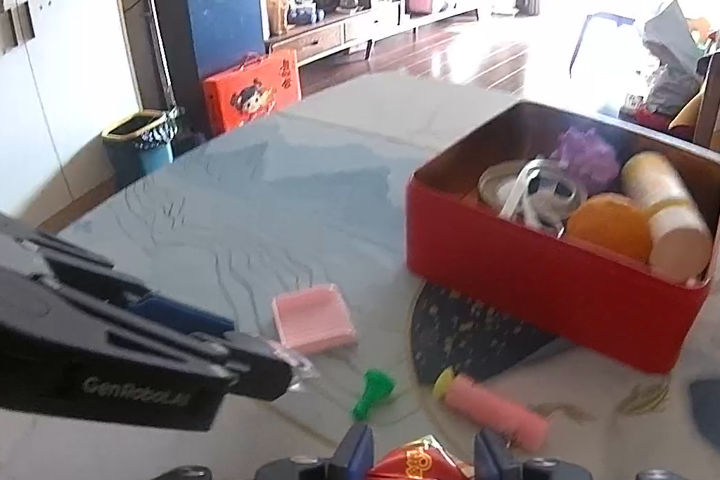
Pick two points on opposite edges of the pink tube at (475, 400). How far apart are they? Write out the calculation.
Real size: about 6.0 cm
Opposite edges: (437, 380), (545, 439)
Size in the image = sqrt((545 - 437)^2 + (439 - 380)^2) = 123 px
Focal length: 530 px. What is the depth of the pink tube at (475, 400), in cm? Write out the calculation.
Distance = focal length * real size / size in the image = 530 * 6.0 / 123 = 25.9 cm
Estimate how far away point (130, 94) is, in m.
1.68
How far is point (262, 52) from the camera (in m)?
2.16
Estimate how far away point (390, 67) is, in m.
2.89
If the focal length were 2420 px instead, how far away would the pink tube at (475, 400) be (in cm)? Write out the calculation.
Distance = focal length * real size / size in the image = 2420 * 6.0 / 123 = 118.0 cm
